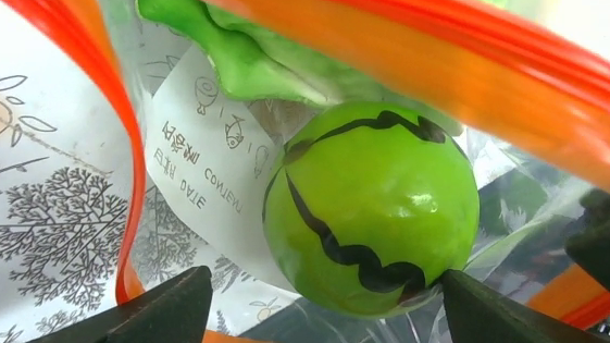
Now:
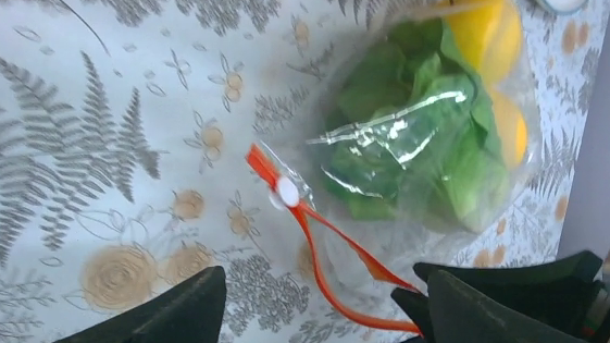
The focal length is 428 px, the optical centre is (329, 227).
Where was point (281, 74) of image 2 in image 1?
out of view
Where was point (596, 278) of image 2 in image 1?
moved
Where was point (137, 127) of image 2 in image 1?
out of view
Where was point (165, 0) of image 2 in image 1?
out of view
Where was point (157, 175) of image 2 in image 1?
out of view
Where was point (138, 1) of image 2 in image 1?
out of view
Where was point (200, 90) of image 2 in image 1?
out of view
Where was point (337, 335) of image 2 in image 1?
hidden
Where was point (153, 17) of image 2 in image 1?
out of view
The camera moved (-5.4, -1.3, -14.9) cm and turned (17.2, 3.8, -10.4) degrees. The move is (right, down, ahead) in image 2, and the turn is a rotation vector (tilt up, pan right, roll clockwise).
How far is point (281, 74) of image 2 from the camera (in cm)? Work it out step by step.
In image 1: out of view, so can't triangulate
Depth by eye ≈ 27.9 cm
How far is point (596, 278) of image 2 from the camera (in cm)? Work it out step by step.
In image 1: it moved, so can't triangulate
Depth by eye ≈ 21.4 cm
